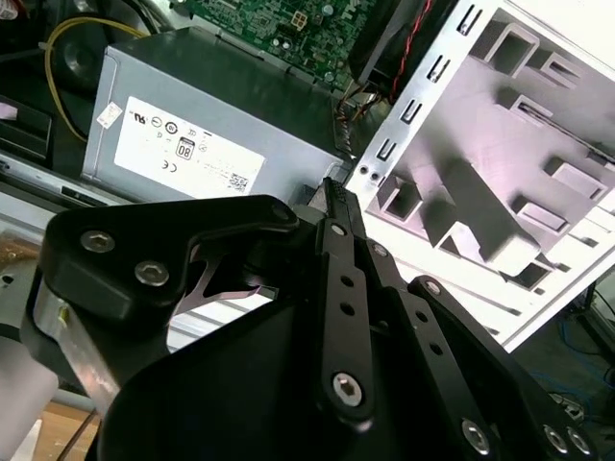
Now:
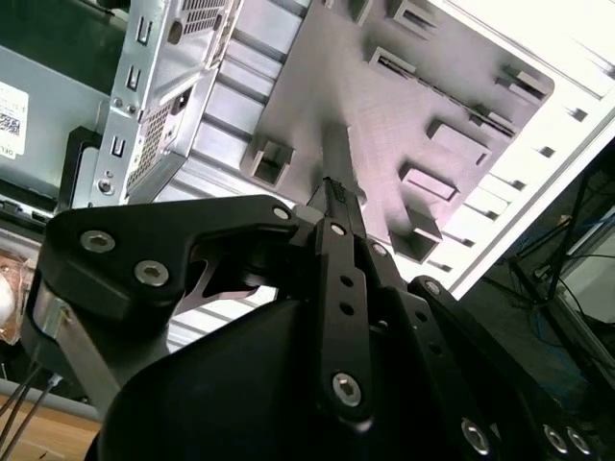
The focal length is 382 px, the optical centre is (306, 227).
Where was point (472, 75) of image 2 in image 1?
[597, 117]
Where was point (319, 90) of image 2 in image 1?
[449, 130]
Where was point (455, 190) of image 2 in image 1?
[565, 222]
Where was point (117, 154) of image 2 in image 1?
hidden
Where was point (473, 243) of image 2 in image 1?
[569, 268]
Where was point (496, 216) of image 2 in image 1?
[595, 243]
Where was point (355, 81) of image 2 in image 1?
[485, 122]
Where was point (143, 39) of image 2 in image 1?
[408, 118]
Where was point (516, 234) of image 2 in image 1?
[612, 261]
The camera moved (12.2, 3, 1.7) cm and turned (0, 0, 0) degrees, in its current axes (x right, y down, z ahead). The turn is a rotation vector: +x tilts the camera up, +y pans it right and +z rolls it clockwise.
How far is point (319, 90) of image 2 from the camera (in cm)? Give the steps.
Match in image 1: (449, 130)
Lens distortion: small
Corrected for the turn = (449, 130) rotated by (0, 0, 0) degrees = (449, 130)
Shift in x = 449 - 319 = 130 px
Pixels from centre = 449 - 306 = 143 px
Depth = (focal length * move right - pixels from centre * move ahead) / shift = (382 * 12.2 - 143 * 1.7) / 130 = (4660.4 - 243.1) / 130 = 4417.3 / 130 = 34.0 cm
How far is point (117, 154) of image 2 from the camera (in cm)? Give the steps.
Match in image 1: hidden, so can't triangulate
Estimated depth ~ 19.7 cm
